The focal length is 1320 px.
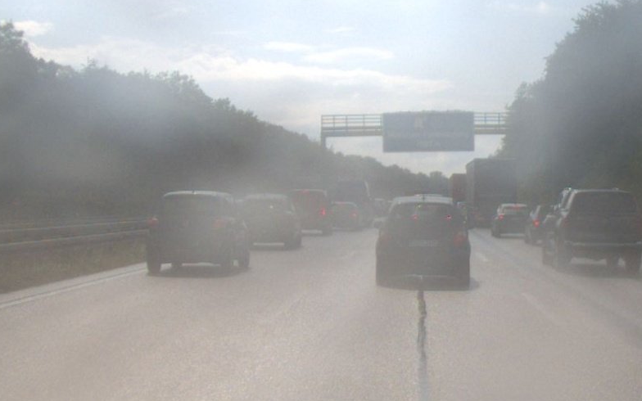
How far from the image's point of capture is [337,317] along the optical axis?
56.6 ft

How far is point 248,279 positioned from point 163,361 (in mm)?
12789

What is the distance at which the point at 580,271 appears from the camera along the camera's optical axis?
28560 mm

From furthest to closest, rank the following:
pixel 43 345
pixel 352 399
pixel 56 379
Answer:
1. pixel 43 345
2. pixel 56 379
3. pixel 352 399

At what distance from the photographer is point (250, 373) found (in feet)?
38.8

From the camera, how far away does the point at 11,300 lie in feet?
66.1

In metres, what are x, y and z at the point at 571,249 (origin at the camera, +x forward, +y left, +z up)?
(28.29, -5.44, -1.00)

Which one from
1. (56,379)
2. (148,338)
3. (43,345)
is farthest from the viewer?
(148,338)

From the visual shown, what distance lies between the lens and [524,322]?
16.8 meters

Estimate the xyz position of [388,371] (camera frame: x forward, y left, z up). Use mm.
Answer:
(12202, -627, -1502)

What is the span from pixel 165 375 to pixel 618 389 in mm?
3901

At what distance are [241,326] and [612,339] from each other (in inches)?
175

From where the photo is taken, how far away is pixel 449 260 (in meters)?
23.6

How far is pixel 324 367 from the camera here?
484 inches

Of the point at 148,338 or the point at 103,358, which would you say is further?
the point at 148,338

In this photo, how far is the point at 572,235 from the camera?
2830 cm

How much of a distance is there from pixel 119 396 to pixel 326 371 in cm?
211

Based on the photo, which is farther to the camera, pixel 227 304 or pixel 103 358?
pixel 227 304

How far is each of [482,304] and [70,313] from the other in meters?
5.92

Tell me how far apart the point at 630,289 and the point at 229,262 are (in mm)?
8362

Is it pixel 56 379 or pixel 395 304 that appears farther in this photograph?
pixel 395 304

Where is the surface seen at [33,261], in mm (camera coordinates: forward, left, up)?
(25544, 5375, -1087)

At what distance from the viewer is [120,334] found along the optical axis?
15.2 meters
